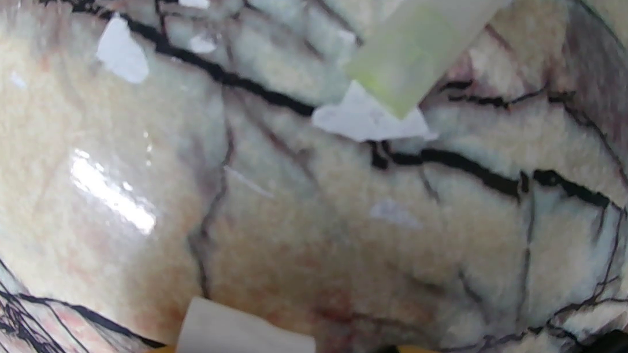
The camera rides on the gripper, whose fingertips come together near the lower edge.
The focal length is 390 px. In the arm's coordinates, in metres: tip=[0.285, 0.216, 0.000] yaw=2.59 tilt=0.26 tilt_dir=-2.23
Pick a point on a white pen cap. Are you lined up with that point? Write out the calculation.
White pen cap: at (245, 350)
Spot straight below the gripper: (303, 337)
Gap right in the picture ≈ -0.013 m
Gap up in the picture ≈ 0.005 m, after correcting for the viewing angle (in raw pixels, the point is below the landing spot)
Picture right, in the arm's axes = (cos(yaw), sin(yaw)) = (cos(2.59), sin(2.59)) = (-0.852, 0.524)
Picture up, in the arm's axes = (-sin(yaw), cos(yaw)) = (-0.524, -0.852)
Move = gap right × picture right + gap up × picture up = -0.013 × (-0.852, 0.524) + 0.005 × (-0.524, -0.852) = (0.008, -0.011) m
Target = tip + move = (0.285, 0.216) + (0.008, -0.011) = (0.293, 0.205) m
Length of the move = √(0.008² + (-0.011)²) = 0.014 m
Lined up (within 0.02 m)? 0.014 < 0.02, so yes
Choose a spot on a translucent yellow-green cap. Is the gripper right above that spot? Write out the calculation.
Translucent yellow-green cap: at (430, 35)
Spot straight below the gripper: (303, 337)
Gap right in the picture ≈ 0.025 m
Gap up in the picture ≈ 0.072 m
Picture right, in the arm's axes = (cos(yaw), sin(yaw)) = (cos(2.59), sin(2.59)) = (-0.852, 0.524)
Picture up, in the arm's axes = (-sin(yaw), cos(yaw)) = (-0.524, -0.852)
Move = gap right × picture right + gap up × picture up = 0.025 × (-0.852, 0.524) + 0.072 × (-0.524, -0.852) = (-0.059, -0.048) m
Target = tip + move = (0.285, 0.216) + (-0.059, -0.048) = (0.226, 0.168) m
Length of the move = √((-0.059)² + (-0.048)²) = 0.076 m
Lined up (within 0.02 m)? 0.076 ≥ 0.02, so no
